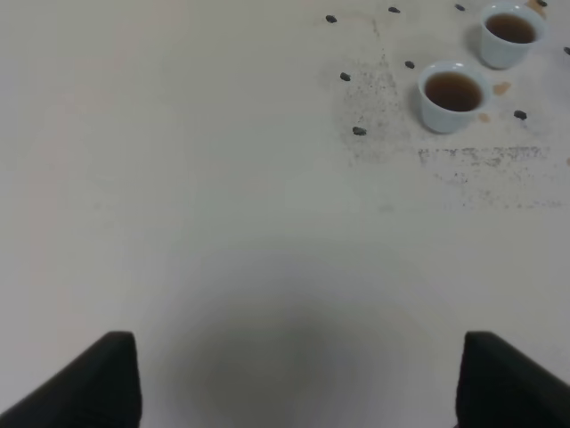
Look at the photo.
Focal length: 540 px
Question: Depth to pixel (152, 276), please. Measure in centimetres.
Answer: 34.5 centimetres.

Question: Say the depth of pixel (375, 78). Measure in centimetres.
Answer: 46.1 centimetres.

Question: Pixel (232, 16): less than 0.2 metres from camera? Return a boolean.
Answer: False

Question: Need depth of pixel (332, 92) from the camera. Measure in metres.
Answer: 0.449 metres.

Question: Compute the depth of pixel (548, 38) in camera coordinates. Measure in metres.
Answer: 0.502 metres.

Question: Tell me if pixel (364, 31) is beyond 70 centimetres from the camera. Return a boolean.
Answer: False

